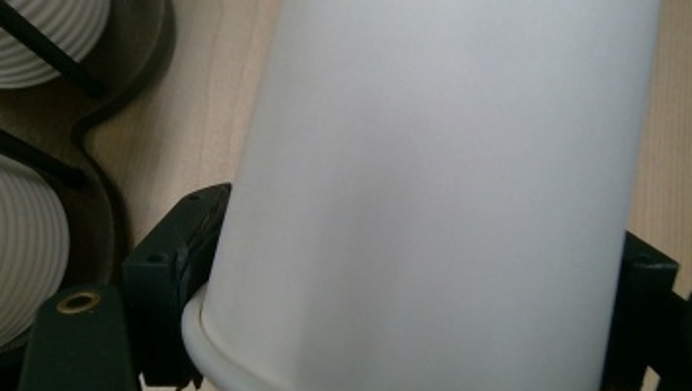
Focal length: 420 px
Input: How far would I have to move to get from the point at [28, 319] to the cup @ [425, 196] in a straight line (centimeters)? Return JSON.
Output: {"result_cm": 15.3}
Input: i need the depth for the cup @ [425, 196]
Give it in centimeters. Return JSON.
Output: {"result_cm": 5.0}
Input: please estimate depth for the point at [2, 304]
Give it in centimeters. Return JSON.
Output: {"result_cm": 12.5}
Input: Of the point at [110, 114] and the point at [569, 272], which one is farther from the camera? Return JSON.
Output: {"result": "point at [110, 114]"}
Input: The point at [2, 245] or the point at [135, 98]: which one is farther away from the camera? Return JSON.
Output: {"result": "point at [135, 98]"}
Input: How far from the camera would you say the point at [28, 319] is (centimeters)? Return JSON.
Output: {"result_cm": 13.8}
